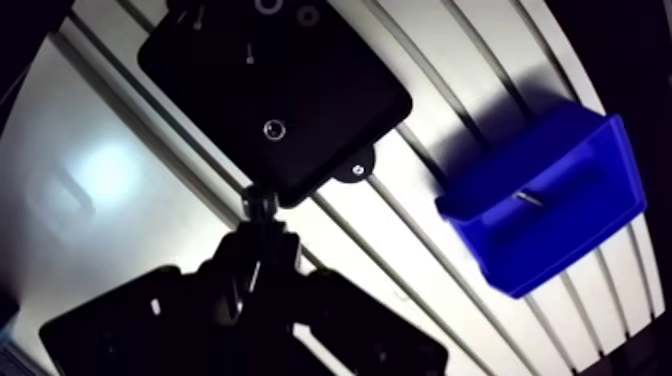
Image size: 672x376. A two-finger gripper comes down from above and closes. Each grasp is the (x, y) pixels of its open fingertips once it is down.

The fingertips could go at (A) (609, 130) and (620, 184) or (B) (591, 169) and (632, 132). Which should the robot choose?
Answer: B

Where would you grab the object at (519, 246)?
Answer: [[510, 136], [539, 180]]

